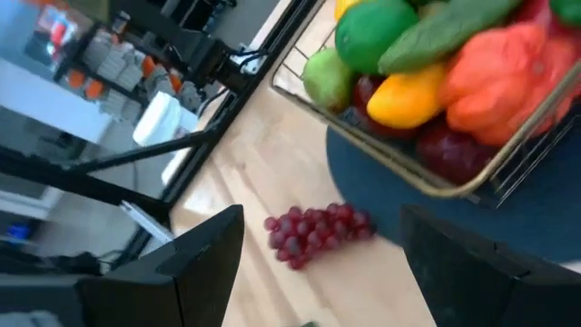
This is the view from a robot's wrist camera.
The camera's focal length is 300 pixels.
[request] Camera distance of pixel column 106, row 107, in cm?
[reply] 238.7 cm
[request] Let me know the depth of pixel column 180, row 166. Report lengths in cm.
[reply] 72.5 cm
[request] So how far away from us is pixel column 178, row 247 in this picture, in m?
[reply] 0.070 m
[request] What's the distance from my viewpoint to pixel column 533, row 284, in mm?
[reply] 53 mm
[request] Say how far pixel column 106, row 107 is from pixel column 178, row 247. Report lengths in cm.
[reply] 279.9 cm
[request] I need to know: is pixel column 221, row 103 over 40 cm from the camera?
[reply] yes
